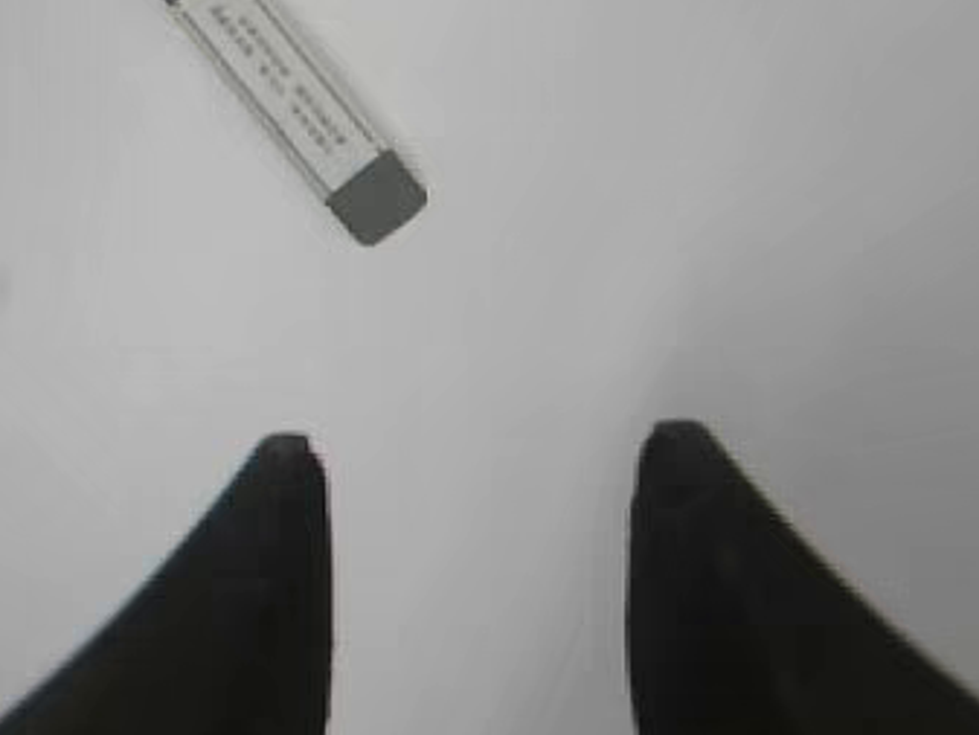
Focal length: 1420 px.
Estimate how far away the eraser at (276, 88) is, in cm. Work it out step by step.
Actual span ≈ 1.5 cm
Edges: (251, 109), (321, 53)
Span in the image = √((321 - 251)² + (109 - 53)²) = 90 px
Depth = focal length × actual span / span in the image = 1420 × 1.5 / 90 = 23.7 cm
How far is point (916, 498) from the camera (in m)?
0.245
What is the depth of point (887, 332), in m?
0.248
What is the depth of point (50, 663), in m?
0.244
